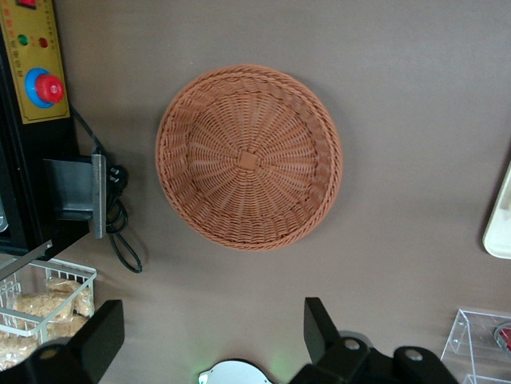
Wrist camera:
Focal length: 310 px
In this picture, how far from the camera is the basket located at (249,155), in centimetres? Maybe 51.5cm.
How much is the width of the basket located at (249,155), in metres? That'd be about 0.290m.
